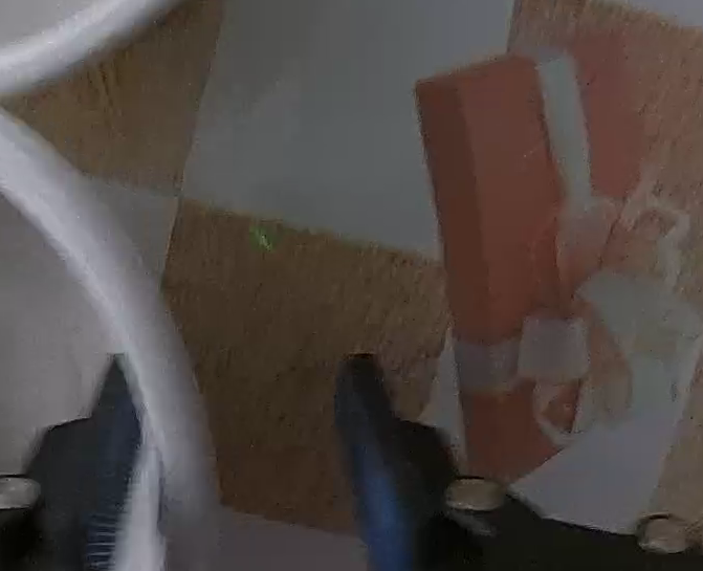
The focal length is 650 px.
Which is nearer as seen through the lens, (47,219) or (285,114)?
(47,219)

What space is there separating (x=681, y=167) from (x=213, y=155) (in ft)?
0.435

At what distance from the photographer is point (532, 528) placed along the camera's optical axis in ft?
0.261

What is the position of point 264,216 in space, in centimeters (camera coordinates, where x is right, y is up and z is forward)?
(-2.3, 1.8, 16.9)

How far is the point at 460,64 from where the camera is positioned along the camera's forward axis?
16.4 cm

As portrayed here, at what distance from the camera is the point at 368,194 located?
16.8cm

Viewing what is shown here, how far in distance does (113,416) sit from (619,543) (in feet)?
0.252

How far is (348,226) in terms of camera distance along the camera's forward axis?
169 mm

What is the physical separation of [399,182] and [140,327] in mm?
92

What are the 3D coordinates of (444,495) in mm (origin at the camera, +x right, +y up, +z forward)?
(14, -29, 86)

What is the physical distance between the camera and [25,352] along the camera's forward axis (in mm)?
154

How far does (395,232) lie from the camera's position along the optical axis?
169 mm

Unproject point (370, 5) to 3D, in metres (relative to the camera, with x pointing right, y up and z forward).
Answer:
(0.007, 0.075, 0.163)

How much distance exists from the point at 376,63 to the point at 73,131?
0.284ft

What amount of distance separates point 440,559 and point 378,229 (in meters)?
0.103

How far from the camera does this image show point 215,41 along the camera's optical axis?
164 millimetres

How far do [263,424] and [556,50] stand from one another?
130 mm

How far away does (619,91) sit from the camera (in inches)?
6.45

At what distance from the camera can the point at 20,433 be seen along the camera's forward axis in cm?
15.6

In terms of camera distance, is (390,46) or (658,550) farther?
(390,46)
